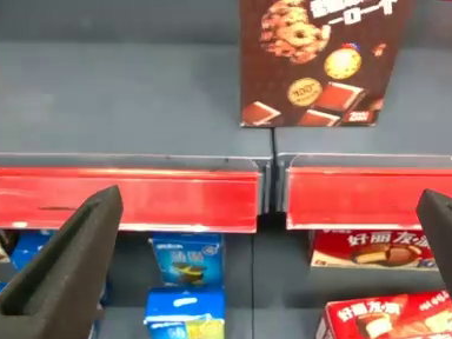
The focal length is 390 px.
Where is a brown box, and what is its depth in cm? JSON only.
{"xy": [319, 42], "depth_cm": 21.2}
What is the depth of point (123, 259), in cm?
62.8
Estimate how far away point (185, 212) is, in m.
0.248
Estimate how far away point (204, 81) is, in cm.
29.6
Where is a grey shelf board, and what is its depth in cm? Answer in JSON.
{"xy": [41, 104], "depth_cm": 27.9}
